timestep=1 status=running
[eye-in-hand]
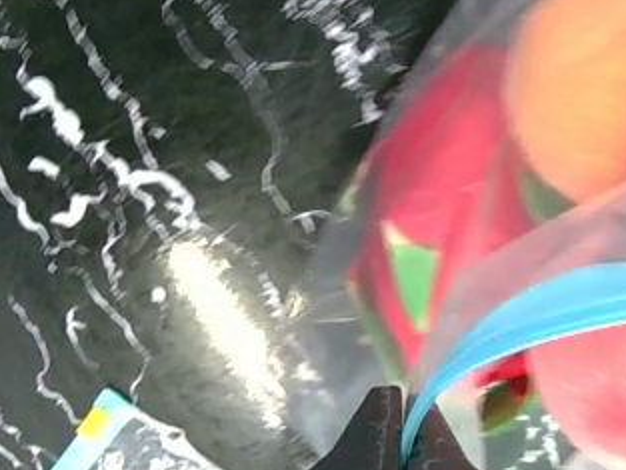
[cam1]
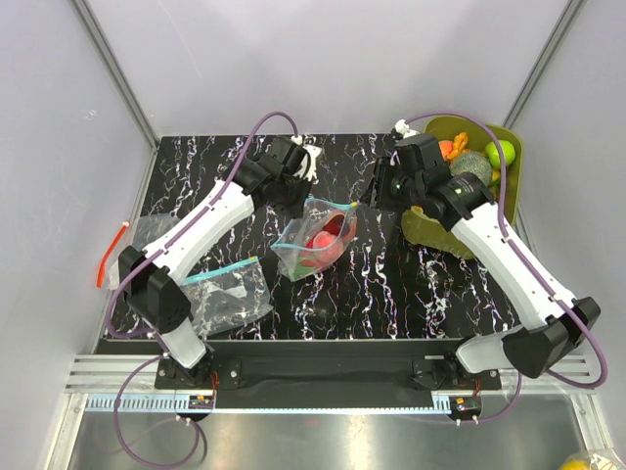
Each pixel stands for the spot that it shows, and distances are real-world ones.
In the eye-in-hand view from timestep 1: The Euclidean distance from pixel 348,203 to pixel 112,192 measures 9.7 cm.
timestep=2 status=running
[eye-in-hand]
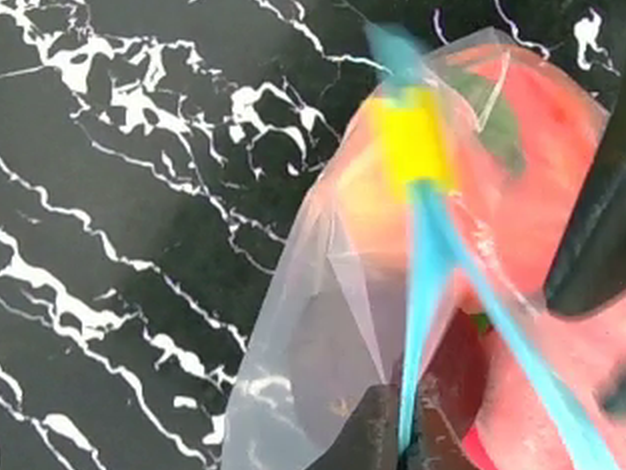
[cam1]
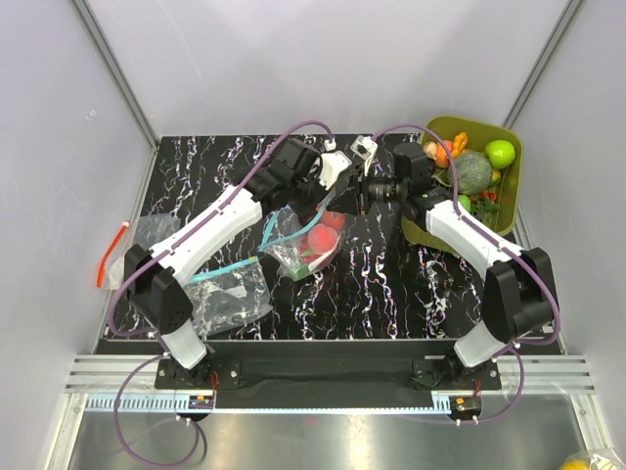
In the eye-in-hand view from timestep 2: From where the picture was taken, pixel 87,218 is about 38.6 cm away.
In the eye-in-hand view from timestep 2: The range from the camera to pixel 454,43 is 33.8 cm.
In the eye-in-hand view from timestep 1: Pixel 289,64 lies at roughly 32.5 cm from the camera.
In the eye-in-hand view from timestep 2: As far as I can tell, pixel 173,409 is 38.1 cm from the camera.
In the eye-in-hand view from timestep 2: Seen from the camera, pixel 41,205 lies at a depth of 39.2 cm.
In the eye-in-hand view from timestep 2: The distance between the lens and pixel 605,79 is 32.2 cm.
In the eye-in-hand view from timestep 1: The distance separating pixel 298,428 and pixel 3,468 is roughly 13.3 cm.
